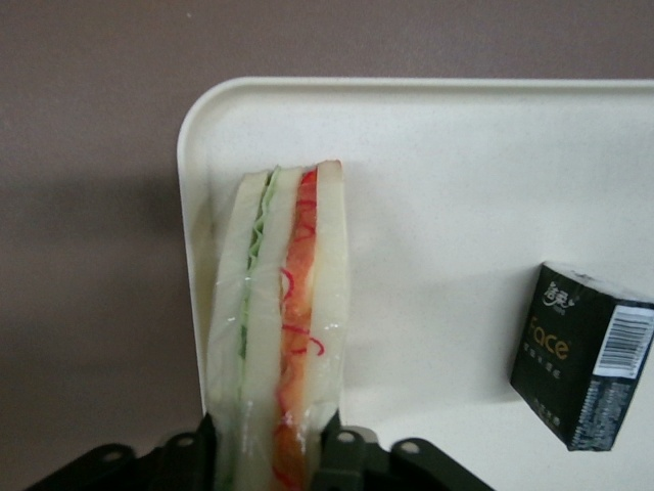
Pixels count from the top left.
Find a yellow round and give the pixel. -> I'd need a view that shows the yellow round, and this one doesn't.
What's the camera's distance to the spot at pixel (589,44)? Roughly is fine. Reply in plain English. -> Somewhere near 0.19 meters.
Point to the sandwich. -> (277,338)
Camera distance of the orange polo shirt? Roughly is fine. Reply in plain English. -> The camera can't see the orange polo shirt from here.
